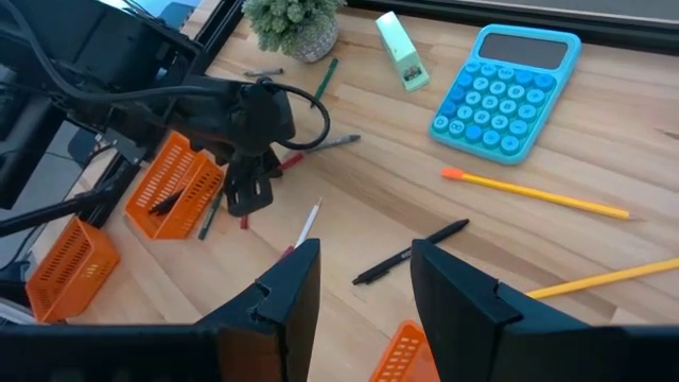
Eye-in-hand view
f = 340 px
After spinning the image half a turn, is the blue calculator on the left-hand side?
yes
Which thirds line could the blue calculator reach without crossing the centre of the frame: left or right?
right
